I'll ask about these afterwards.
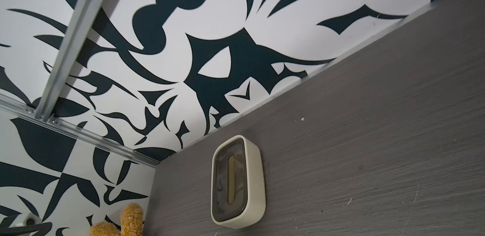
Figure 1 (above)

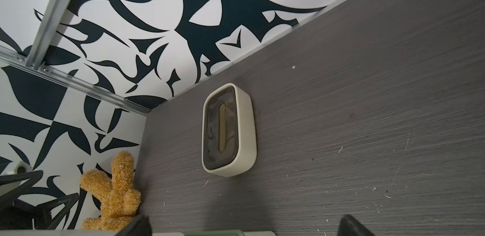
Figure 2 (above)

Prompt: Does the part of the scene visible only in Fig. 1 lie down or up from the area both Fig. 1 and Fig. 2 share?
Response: up

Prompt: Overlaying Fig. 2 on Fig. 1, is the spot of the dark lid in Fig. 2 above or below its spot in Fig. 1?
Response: above

